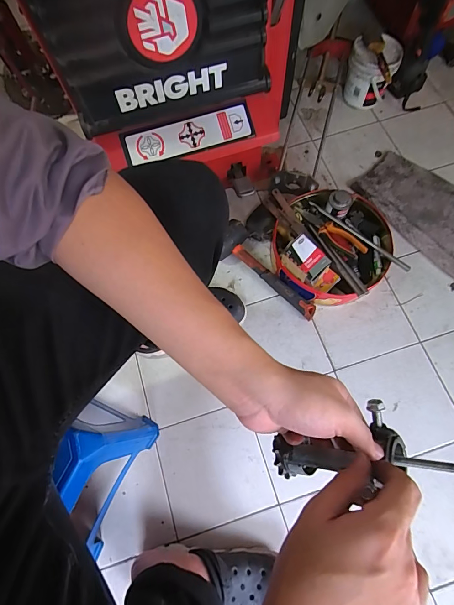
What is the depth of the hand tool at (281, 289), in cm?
77.6
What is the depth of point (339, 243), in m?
0.720
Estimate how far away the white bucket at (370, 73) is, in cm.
93.4
